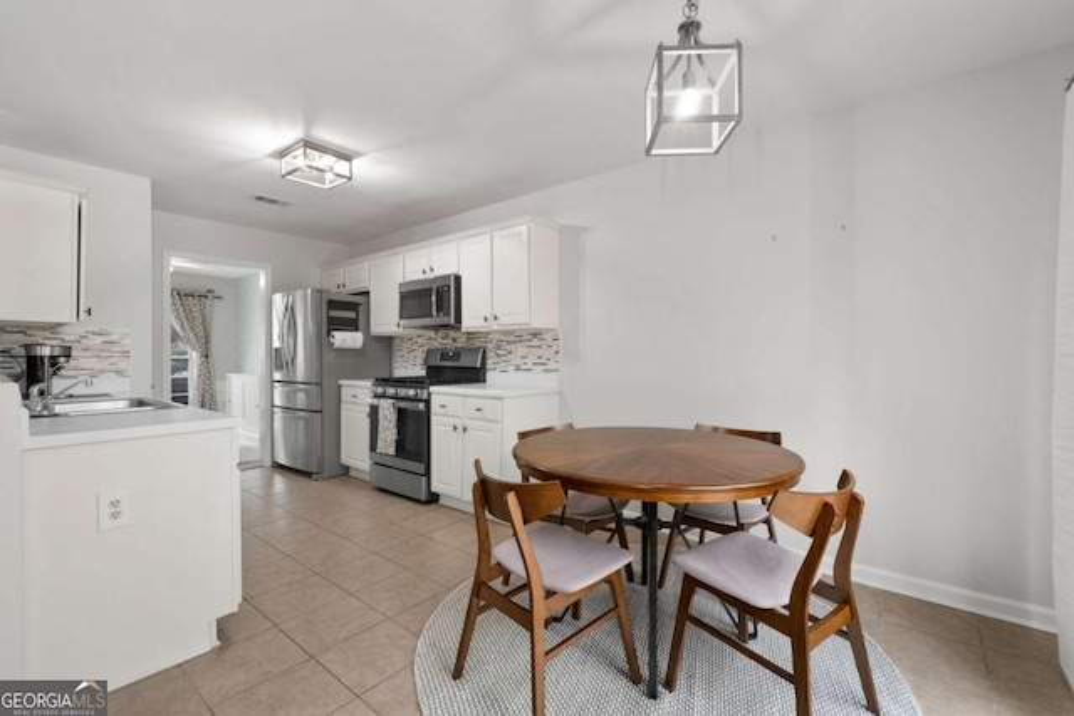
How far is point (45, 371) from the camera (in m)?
2.58
